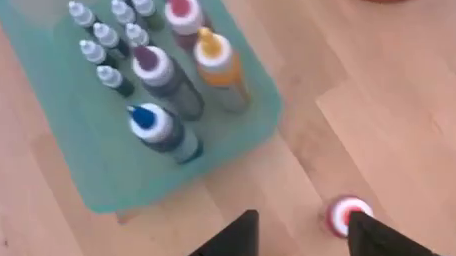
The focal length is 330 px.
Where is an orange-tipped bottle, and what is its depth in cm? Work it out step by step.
Position in the image: (218, 60)
Edge pixels: (201, 76), (240, 63)
Size in pixels = sqrt((240 - 201)^2 + (76 - 63)^2) = 41 px
Actual size ≈ 3.2 cm
Depth = focal length * actual size / size in pixels = 330 * 3.2 / 41 = 25.8 cm
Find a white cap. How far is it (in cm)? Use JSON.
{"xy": [93, 51], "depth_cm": 31.2}
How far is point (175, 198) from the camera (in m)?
0.33
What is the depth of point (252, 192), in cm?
32.7
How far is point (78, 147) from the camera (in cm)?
34.1
